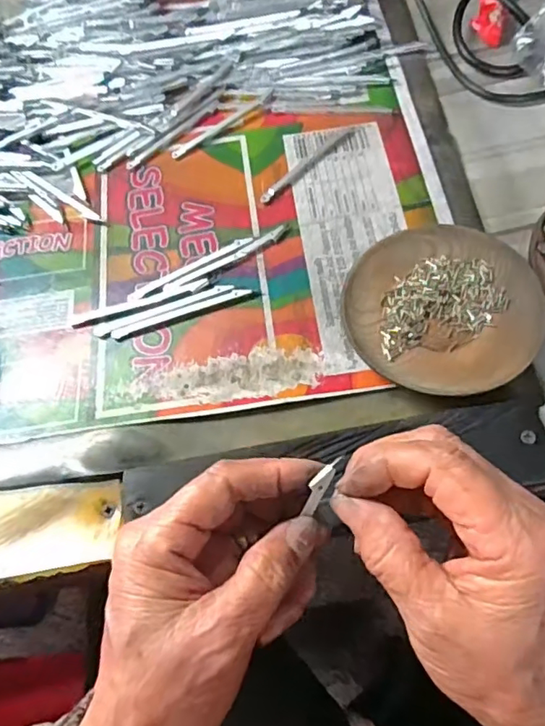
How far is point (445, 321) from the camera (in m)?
0.327
